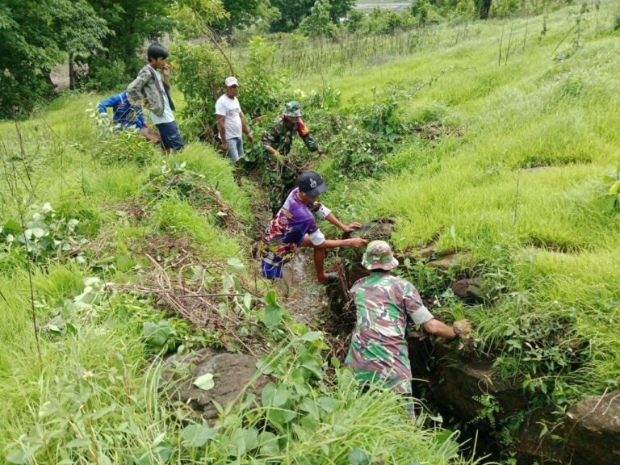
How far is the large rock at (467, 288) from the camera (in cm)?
359.4
